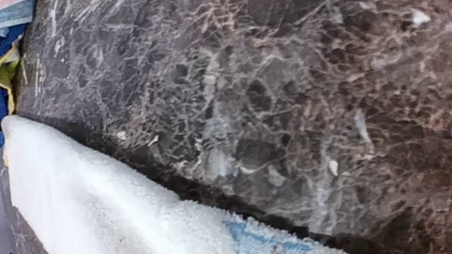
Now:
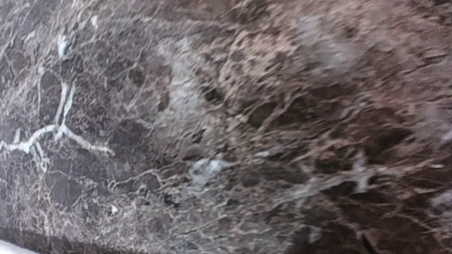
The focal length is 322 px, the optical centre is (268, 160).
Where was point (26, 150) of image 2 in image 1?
out of view
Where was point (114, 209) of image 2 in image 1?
[423, 17]
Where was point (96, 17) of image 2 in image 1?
out of view
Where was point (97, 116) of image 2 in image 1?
out of view
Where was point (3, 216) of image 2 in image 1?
[115, 81]
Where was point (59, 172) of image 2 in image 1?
out of view
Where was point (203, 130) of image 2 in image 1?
out of view
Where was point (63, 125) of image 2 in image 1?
out of view
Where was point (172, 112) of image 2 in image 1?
out of view
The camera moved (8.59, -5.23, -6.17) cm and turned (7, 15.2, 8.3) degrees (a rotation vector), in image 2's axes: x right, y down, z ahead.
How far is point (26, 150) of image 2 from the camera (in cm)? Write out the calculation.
In image 1: out of view, so can't triangulate
Depth by eye ≈ 16.6 cm
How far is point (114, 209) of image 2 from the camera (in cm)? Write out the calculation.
In image 1: (423, 17)
Lens distortion: too large to triangulate
Depth by eye ≈ 13.9 cm
